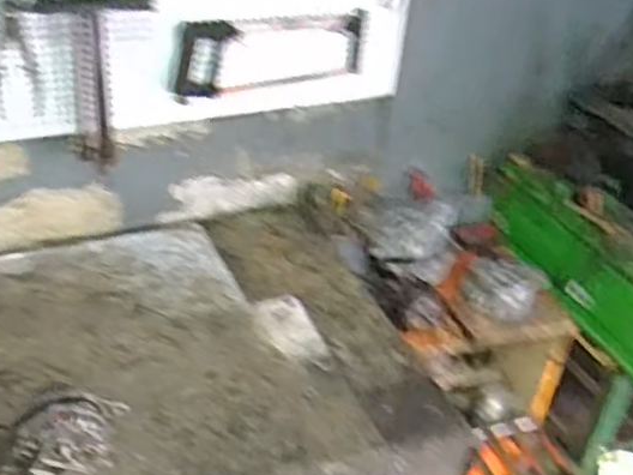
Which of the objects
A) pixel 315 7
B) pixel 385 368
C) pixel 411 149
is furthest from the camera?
pixel 411 149

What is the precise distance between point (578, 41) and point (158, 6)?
1.003 metres

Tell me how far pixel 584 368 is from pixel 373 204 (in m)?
0.615

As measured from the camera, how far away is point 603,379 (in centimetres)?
179.5

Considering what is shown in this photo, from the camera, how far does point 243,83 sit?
1.540 meters

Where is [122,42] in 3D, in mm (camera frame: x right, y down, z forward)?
(-340, -342, 1358)

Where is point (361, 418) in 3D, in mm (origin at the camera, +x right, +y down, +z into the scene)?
(73, 295, 1274)

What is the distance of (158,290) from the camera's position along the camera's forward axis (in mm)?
1504

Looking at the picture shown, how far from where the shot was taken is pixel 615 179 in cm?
183.2

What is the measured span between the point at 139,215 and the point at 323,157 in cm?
44.4

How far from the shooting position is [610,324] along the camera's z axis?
1.719 meters

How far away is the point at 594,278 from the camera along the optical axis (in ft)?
5.756

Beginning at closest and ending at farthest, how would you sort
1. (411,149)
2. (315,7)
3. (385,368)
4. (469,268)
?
(385,368)
(315,7)
(469,268)
(411,149)

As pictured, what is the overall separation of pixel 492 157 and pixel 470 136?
0.124m

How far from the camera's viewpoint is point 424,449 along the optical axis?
1.210 m

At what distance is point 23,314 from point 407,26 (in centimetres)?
97.7

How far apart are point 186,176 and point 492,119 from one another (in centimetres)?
75.4

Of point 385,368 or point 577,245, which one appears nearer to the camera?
point 385,368

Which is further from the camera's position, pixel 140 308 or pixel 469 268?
pixel 469 268

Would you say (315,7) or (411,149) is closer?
(315,7)

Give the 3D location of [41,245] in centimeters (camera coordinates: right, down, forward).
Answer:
(-58.0, 1.6, 161.9)

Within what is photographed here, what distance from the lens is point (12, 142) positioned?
1450mm

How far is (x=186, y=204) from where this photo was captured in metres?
1.726
